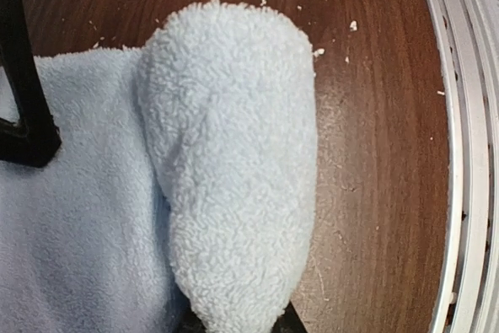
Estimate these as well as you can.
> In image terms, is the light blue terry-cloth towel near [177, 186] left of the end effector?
yes
